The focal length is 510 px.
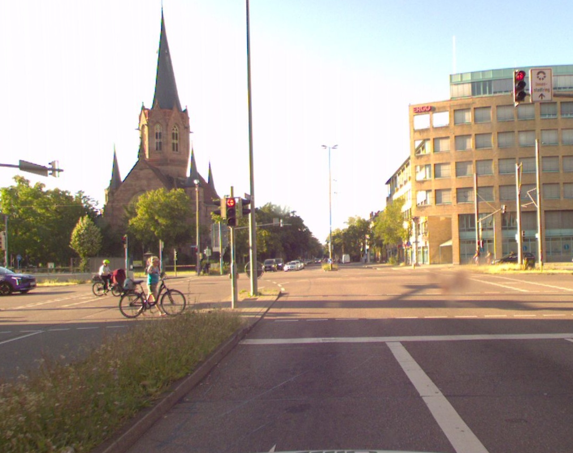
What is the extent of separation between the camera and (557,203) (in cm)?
6437

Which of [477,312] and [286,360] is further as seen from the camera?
[477,312]

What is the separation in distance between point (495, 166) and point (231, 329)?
64347mm

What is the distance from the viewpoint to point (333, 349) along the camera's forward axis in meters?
8.19

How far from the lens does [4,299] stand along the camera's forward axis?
25.2 m

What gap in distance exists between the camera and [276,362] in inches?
289

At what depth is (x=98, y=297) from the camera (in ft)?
76.3

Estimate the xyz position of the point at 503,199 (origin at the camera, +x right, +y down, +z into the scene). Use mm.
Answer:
(29069, -3392, 65993)

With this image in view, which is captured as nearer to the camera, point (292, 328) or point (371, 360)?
point (371, 360)

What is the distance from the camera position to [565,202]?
2534 inches

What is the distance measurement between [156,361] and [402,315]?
23.4 feet

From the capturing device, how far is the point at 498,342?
27.3 ft

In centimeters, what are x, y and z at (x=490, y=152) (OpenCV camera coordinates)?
(2744, -957, 6682)

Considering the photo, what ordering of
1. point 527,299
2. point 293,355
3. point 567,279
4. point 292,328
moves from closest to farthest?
point 293,355 < point 292,328 < point 527,299 < point 567,279

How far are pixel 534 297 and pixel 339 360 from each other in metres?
10.9

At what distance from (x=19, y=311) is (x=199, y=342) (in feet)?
43.9

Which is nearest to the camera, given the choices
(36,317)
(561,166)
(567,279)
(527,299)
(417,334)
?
(417,334)

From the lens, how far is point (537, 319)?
10708 millimetres

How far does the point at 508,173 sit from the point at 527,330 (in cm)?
6237

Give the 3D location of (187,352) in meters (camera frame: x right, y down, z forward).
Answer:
(-1.35, 1.77, 7.34)

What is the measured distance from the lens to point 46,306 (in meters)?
20.1

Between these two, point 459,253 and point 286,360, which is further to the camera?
point 459,253

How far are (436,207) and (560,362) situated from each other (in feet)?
213
